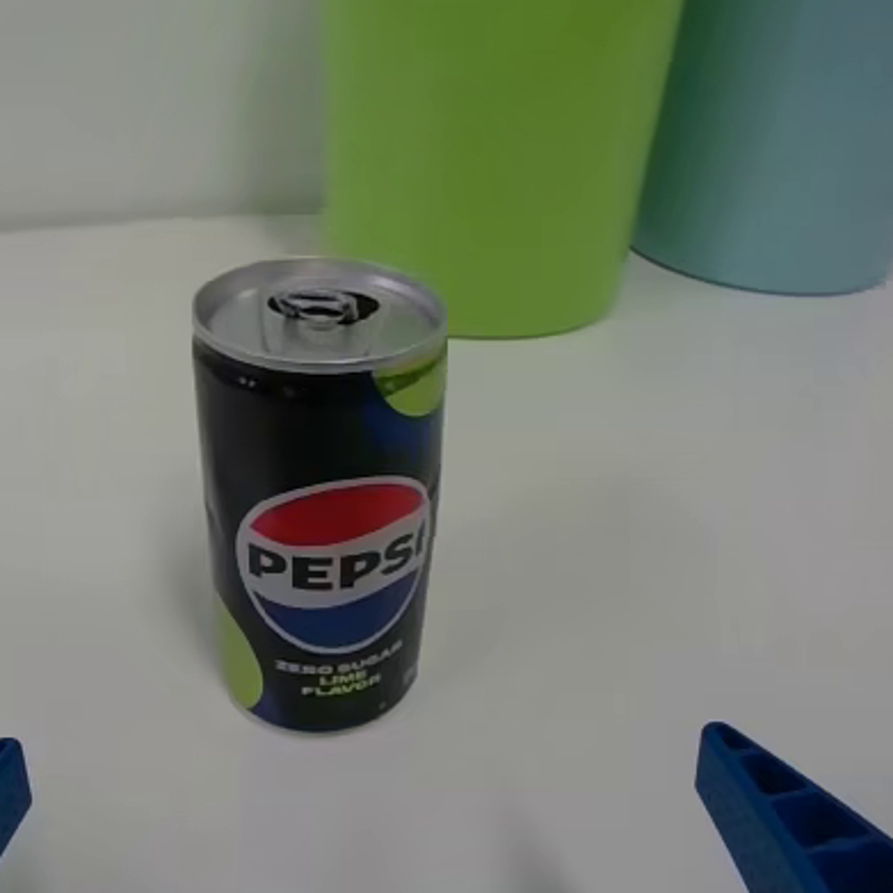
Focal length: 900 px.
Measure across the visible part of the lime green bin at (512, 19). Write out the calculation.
True span ≈ 14.1 cm
Edge pixels: (325, 54), (670, 54)
Span in the image = 670 - 325 = 345 px
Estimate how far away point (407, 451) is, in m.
0.18
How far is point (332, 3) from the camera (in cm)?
35.8
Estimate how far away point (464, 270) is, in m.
0.38
